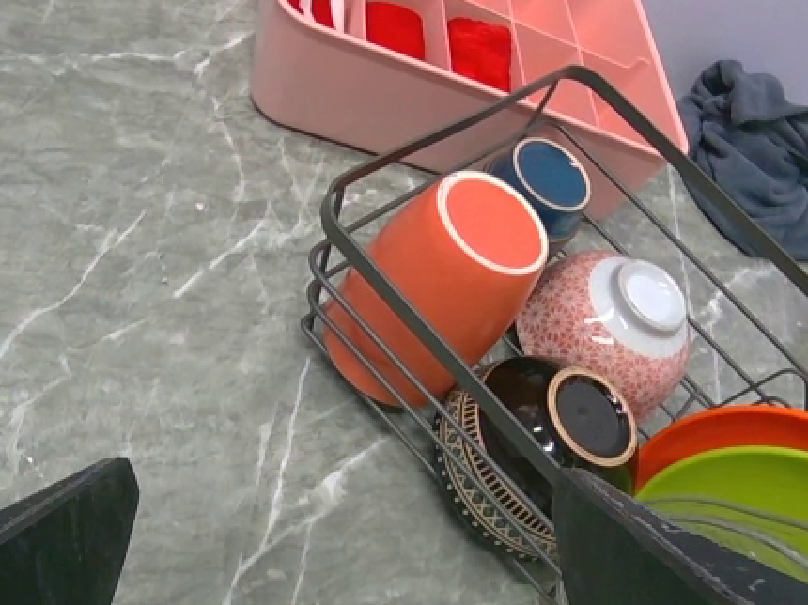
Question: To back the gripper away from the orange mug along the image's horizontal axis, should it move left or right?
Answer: Left

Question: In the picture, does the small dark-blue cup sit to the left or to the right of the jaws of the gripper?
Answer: Right

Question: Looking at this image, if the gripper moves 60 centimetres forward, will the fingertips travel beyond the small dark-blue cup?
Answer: Yes

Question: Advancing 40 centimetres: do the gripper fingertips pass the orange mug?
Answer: Yes

